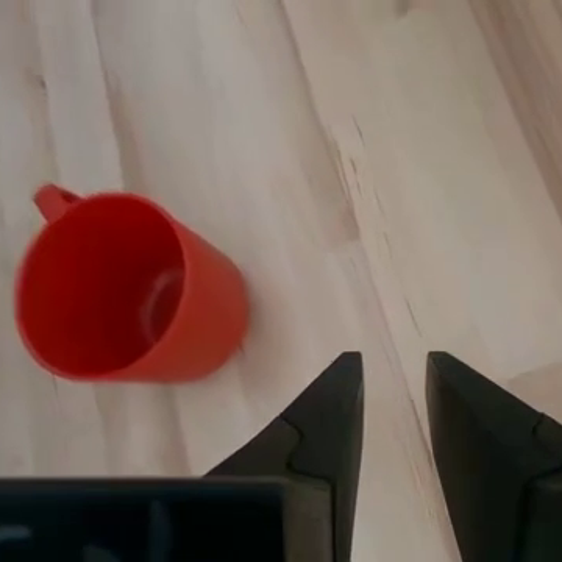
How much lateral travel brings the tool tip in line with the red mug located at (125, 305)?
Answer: About 14.2 cm left.
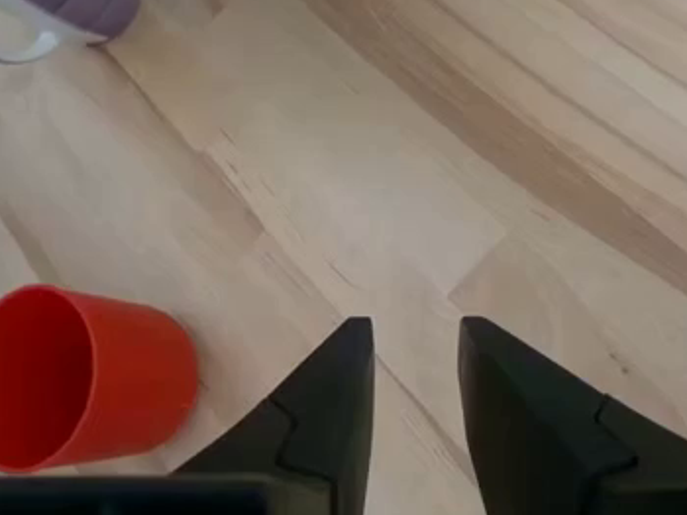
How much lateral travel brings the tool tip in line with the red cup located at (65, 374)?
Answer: About 17.8 cm left.
